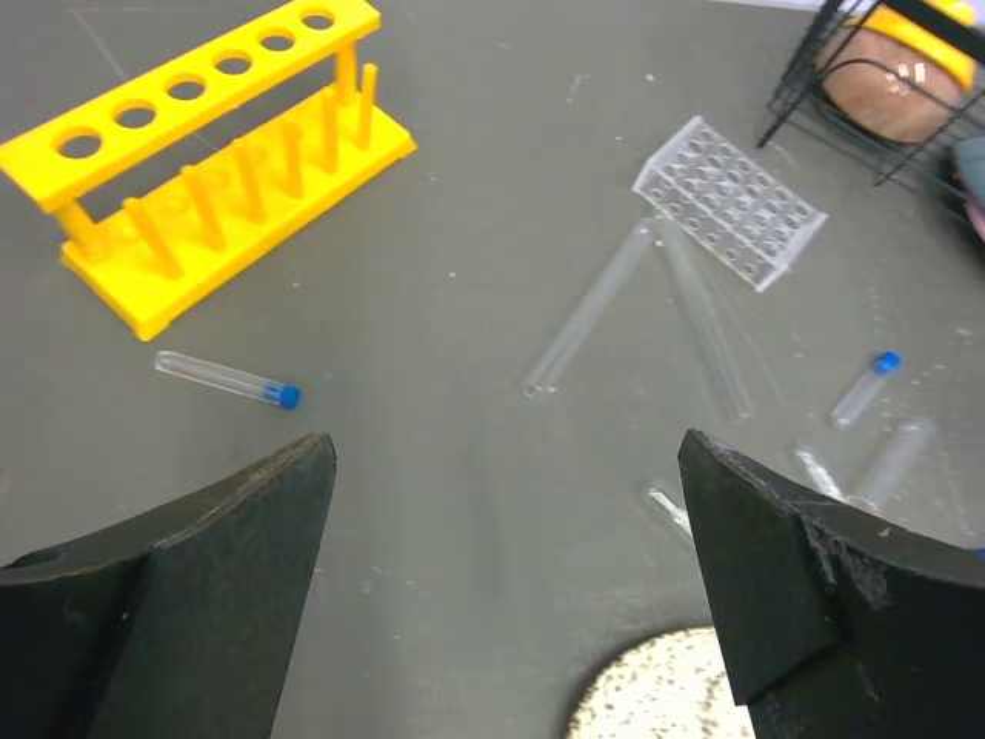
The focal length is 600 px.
[request] From the camera's view, to sweep the round speckled disc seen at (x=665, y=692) away from the gripper, do you sweep to the left?
[reply] No
[request] Is the horizontal gap from the round speckled disc to the right edge bigger than half the image width?
[reply] No
